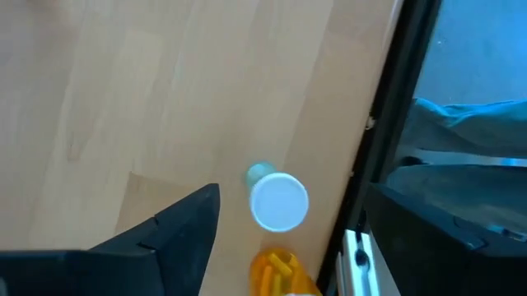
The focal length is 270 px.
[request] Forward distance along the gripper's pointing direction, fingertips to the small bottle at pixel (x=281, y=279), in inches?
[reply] ~1.5 in
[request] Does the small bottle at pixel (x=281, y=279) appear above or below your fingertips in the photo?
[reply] below
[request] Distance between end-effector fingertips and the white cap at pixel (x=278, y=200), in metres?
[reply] ~0.011 m
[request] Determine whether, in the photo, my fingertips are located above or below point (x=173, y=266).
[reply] above
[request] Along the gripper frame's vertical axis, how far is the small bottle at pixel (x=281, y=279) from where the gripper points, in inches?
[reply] 3.3 in down
